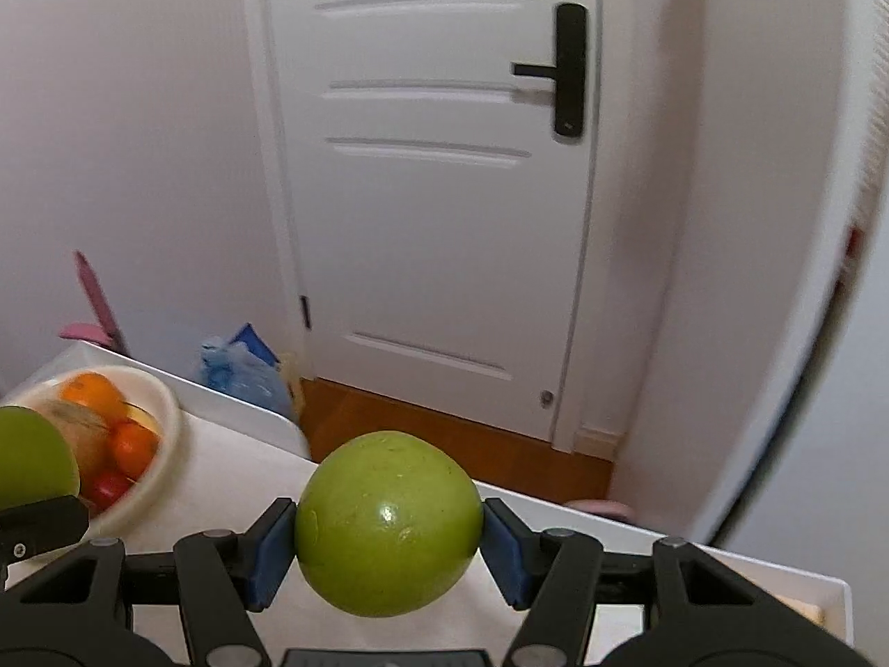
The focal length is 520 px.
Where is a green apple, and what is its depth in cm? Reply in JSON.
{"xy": [390, 515], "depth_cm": 11.6}
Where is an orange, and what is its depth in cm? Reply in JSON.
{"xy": [89, 389], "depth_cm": 37.6}
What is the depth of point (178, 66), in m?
0.915
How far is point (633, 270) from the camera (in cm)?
100.8
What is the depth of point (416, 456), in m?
0.129
